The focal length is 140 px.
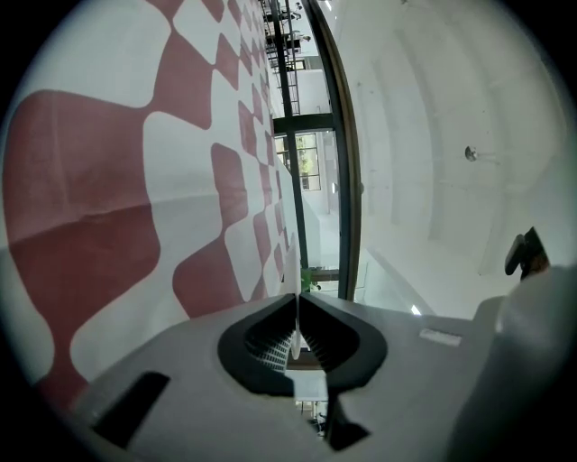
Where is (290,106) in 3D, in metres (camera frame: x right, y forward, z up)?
(0.000, 0.434, 0.493)

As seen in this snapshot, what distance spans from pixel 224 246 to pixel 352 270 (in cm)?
62.1

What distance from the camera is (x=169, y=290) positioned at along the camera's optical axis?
0.063m

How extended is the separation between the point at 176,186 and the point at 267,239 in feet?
0.679

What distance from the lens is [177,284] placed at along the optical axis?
0.069 m

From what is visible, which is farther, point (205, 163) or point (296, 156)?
point (296, 156)

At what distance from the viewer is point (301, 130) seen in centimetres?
47.0

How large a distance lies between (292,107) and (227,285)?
2.084 feet

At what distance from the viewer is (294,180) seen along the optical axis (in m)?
0.529

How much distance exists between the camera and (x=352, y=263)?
1.942ft

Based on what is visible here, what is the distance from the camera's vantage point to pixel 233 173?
0.152 meters

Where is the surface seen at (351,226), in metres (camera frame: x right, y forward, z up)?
(0.251, 0.539, 0.018)

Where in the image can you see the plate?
(297, 310)

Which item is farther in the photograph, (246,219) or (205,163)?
(246,219)

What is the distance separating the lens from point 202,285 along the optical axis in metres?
0.092

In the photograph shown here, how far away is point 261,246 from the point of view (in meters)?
0.232

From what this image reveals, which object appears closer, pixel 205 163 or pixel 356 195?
pixel 205 163

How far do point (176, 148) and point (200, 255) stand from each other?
0.082m
